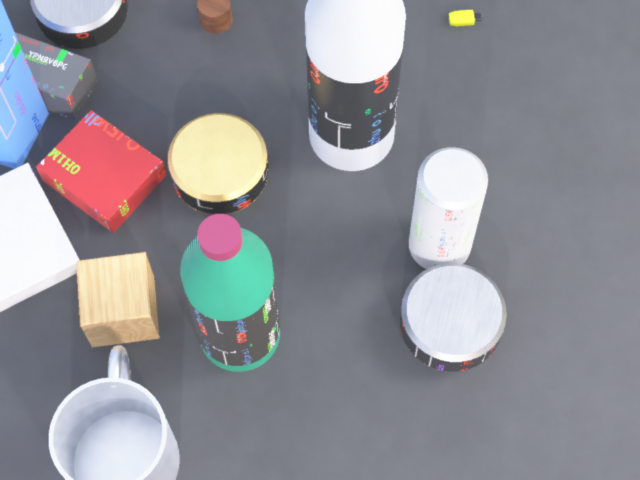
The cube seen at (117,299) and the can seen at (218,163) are 15.2 centimetres apart.
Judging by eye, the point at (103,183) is 106.4 centimetres from the camera.
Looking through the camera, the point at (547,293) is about 105.0 centimetres away.
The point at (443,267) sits 102.3 centimetres from the camera.
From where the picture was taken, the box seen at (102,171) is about 106.8 centimetres away.
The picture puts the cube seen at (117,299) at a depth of 99.2 centimetres.
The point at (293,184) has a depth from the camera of 109.3 centimetres.
